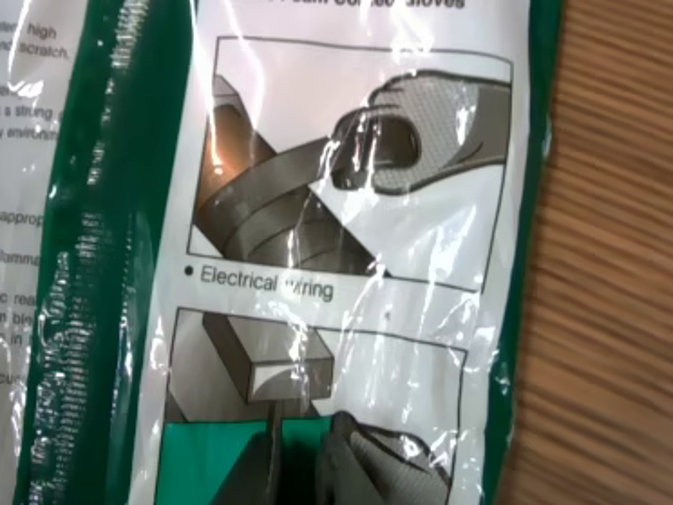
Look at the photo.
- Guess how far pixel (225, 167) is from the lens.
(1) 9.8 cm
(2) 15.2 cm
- 1
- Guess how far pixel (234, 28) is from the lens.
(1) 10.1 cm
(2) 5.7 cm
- 1
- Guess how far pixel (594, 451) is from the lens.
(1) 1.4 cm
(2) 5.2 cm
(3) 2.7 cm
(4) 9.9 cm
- 4
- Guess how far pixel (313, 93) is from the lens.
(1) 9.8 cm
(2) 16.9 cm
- 1
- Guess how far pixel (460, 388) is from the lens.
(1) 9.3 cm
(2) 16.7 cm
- 1
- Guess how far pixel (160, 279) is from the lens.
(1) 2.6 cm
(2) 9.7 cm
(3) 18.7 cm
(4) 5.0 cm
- 2
